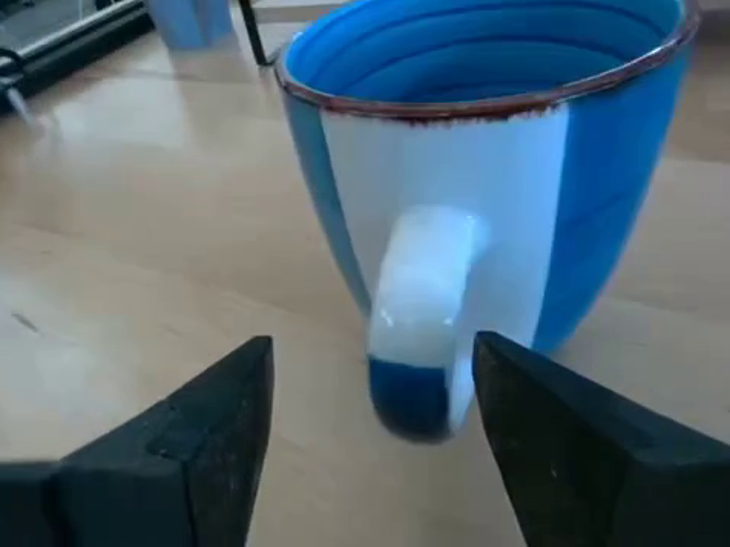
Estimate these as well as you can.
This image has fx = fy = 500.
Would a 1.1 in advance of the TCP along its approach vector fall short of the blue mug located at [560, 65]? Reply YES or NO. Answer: YES
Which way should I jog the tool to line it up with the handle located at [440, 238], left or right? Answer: right
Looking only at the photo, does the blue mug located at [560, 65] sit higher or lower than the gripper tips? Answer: higher
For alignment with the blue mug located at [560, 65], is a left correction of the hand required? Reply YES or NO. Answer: NO
